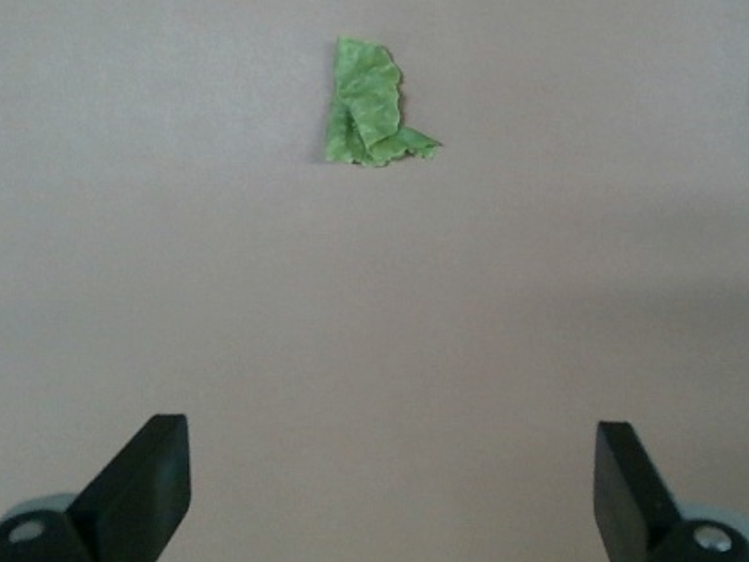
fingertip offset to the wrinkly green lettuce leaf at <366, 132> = 5.1 centimetres to the left, 7.6 centimetres up and 43.2 centimetres forward.
